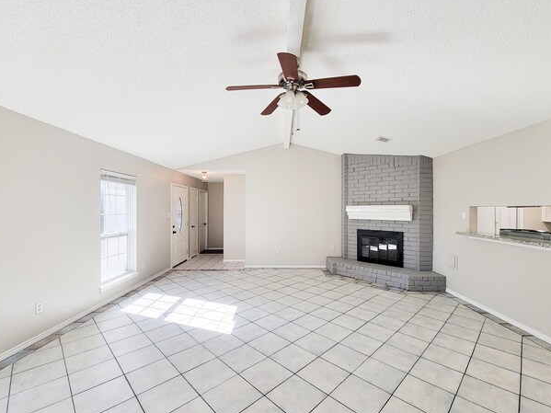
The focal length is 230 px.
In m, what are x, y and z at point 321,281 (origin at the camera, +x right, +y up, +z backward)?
(0.90, -1.47, -4.46)

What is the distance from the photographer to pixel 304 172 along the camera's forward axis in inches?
217

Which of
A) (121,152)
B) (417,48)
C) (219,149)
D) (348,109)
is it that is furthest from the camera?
(219,149)

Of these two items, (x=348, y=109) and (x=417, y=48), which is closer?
(x=417, y=48)

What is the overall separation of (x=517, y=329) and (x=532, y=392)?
4.09 ft

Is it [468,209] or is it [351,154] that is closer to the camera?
[468,209]

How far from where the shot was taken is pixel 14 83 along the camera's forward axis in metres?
1.99

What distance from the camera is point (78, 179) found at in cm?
302

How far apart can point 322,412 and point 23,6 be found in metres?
3.16

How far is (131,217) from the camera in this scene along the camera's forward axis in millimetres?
4140

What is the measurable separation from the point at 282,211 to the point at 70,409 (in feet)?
14.4

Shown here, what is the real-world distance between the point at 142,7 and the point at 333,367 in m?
3.07

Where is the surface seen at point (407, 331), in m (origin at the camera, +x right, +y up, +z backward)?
(1.52, -1.44, -2.60)

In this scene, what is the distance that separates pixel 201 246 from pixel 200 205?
1.35 m

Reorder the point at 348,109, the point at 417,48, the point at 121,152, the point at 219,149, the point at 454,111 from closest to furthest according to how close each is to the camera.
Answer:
the point at 417,48, the point at 454,111, the point at 348,109, the point at 121,152, the point at 219,149

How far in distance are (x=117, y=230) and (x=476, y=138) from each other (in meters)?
5.62

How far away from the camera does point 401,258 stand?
4487 mm

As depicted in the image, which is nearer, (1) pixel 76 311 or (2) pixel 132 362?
(2) pixel 132 362

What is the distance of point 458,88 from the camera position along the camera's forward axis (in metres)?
2.22

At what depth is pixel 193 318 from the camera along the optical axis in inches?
118

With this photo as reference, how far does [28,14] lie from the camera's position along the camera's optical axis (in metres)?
1.47

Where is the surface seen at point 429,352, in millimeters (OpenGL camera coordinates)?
(1505, -1432, -2203)

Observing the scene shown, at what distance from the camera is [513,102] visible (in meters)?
2.25
